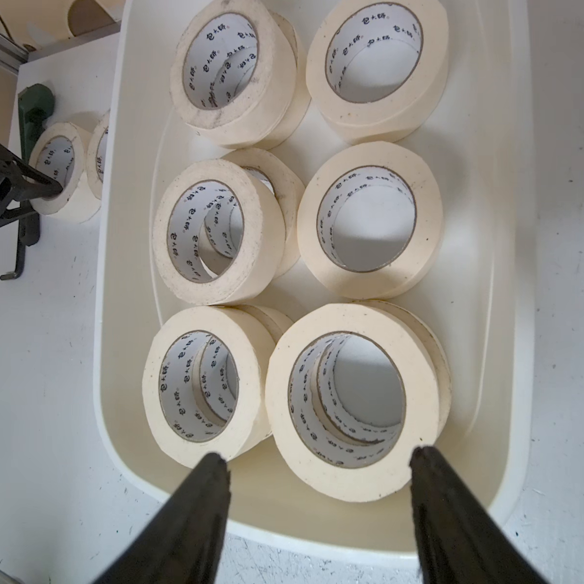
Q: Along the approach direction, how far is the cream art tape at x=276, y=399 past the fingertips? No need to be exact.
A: The cream art tape at x=276, y=399 lies ahead of the gripper tips, along the gripper axis, by 0.11 metres.
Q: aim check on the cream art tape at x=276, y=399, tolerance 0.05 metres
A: No.
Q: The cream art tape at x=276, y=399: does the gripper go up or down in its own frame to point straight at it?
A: To aim directly at the cream art tape at x=276, y=399, the end effector must shift, in its own frame, down.
